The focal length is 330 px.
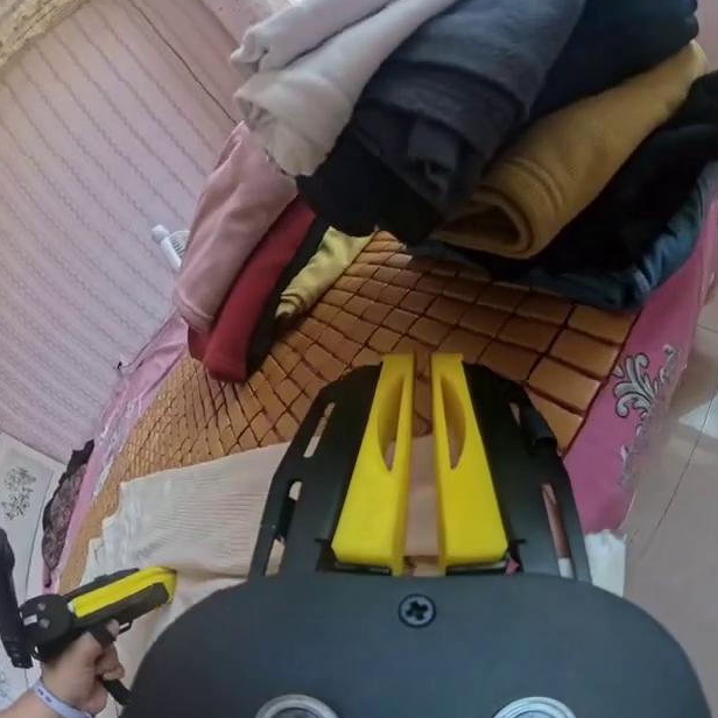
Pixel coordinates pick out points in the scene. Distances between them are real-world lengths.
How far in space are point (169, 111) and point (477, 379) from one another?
1.960m

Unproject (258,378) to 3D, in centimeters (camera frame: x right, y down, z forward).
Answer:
(-12.6, 2.4, 40.5)

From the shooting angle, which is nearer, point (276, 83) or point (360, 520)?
point (360, 520)

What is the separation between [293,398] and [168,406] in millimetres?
468

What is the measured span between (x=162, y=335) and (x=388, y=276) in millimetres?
1273

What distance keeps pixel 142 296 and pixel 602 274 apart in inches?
78.21

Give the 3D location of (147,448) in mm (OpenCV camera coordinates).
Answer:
(-444, 180, 604)

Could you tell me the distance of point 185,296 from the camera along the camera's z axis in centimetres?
41.0

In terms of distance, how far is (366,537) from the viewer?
0.062 m

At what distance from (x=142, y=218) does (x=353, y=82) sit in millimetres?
1880

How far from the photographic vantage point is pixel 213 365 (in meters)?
0.396

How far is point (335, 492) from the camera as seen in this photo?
0.236 ft

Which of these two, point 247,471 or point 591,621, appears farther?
point 247,471

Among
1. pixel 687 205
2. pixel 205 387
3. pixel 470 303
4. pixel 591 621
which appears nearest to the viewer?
pixel 591 621

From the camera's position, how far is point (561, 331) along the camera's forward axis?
0.575 ft

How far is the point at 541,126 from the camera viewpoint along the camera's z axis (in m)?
0.111

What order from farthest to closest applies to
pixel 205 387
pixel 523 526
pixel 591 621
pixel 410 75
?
pixel 205 387 > pixel 410 75 > pixel 523 526 > pixel 591 621

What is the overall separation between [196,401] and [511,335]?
0.515m

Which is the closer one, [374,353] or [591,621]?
[591,621]

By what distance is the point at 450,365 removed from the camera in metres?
0.105

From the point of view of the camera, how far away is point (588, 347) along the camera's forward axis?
0.158 meters

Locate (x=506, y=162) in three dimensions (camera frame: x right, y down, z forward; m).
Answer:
(0.060, -0.085, 0.116)

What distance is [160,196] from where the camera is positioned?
144.1 centimetres
